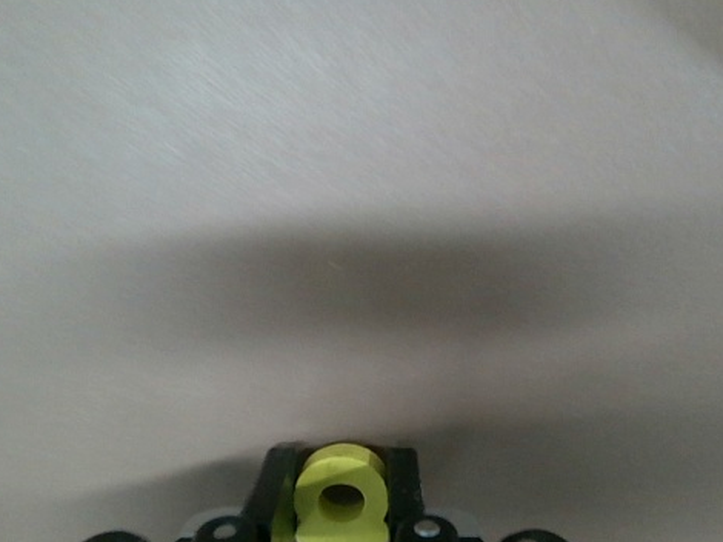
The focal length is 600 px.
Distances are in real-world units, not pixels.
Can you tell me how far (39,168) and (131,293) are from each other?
3.8 cm

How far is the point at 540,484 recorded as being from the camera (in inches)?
6.55

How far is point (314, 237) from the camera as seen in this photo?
15.5cm

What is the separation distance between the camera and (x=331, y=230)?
0.507 feet

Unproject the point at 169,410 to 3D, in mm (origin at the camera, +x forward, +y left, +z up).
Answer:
(161, 51, -37)

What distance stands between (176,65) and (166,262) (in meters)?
0.049

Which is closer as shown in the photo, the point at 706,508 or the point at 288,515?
the point at 288,515

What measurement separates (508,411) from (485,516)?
31 mm

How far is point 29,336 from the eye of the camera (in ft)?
0.515

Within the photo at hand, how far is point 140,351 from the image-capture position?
0.158m

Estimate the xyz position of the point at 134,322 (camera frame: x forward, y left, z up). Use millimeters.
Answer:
(157, 59, -13)

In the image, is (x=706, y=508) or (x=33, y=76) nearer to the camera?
(x=33, y=76)

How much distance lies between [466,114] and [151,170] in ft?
0.266

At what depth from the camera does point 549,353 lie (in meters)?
0.161

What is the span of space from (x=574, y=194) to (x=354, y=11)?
2.88 inches

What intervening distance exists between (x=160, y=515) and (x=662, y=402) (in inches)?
5.57

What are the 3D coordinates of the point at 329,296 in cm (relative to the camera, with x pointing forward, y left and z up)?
(15.7, 0.8, -0.7)

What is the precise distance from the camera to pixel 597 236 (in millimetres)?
156

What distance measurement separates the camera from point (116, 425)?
16.1 cm

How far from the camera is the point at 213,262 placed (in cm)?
15.5
